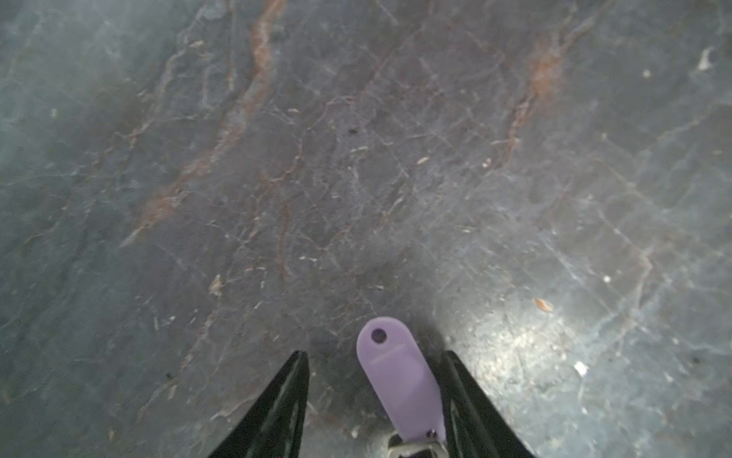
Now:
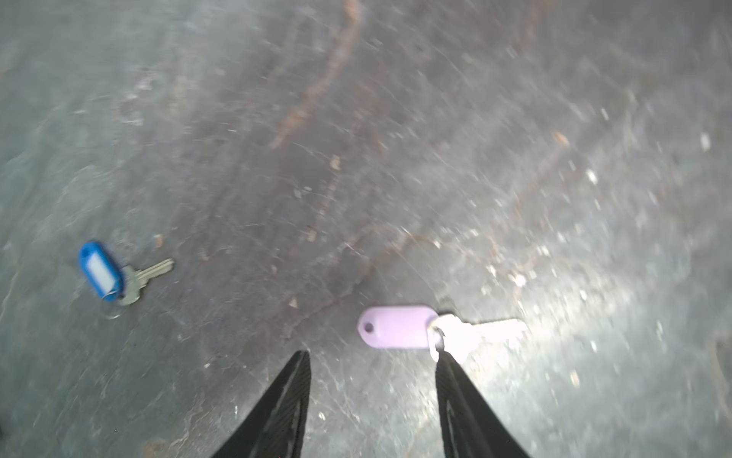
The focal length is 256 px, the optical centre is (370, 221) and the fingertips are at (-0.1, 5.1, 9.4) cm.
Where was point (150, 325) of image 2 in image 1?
out of view
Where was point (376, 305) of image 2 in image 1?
out of view
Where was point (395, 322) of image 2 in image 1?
out of view
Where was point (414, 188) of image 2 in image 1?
[327, 343]
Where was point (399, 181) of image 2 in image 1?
[306, 328]
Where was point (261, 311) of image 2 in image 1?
out of view
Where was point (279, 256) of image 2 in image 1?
[120, 415]
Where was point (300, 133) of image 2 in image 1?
[169, 230]
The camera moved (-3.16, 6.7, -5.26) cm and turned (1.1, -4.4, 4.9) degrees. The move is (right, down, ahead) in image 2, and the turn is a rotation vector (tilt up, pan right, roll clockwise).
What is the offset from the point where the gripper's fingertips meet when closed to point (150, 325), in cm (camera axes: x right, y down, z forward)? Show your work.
Same point in image 1: out of view, so can't triangulate
Estimated depth: about 18.5 cm
Right of the camera: about -16.0 cm
Down from the camera: about 7.1 cm
From the fingertips = (right, down, depth) - fingertips = (-16.0, 7.1, 18.5) - (-0.1, 5.1, 9.4) = (-15.9, 2.0, 9.1) cm
Would closing now pinch that exact spot? no
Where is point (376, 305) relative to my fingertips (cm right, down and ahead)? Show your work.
Same point in image 1: out of view, so can't triangulate
Estimated depth: about 15.7 cm
Right of the camera: about 0.3 cm
Down from the camera: about 4.8 cm
From the fingertips = (right, down, depth) - fingertips = (0.3, 4.8, 15.7) - (-0.1, 5.1, 9.4) = (0.4, -0.3, 6.3) cm
Would closing now pinch that exact spot? no
